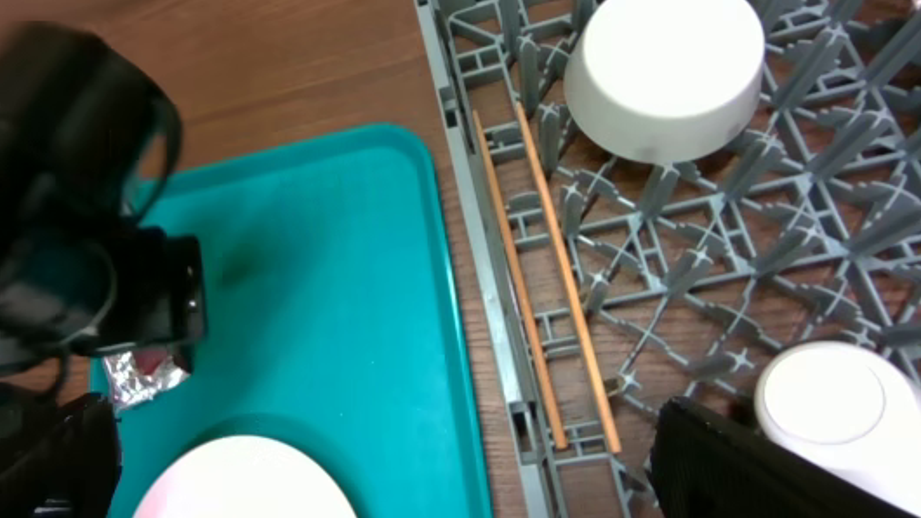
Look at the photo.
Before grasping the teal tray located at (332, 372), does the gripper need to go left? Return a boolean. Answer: true
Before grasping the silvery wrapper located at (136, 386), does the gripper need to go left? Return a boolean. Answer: true
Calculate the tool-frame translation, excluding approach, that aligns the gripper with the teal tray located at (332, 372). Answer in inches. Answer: left 1.6 inches; down 8.0 inches
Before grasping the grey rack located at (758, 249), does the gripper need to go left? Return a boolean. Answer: false
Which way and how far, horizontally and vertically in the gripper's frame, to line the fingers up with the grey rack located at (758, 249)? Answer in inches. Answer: right 9.3 inches; down 3.7 inches
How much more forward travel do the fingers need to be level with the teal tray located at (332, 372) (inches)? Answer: 10.2 inches
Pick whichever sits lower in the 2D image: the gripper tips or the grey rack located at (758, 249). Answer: the gripper tips
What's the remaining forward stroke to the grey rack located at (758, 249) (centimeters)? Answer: 24.6 centimeters
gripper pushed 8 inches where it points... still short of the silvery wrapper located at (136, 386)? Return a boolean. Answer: true
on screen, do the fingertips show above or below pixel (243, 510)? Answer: above
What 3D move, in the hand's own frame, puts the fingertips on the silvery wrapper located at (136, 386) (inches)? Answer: left 7.7 inches; down 9.0 inches; forward 10.7 inches
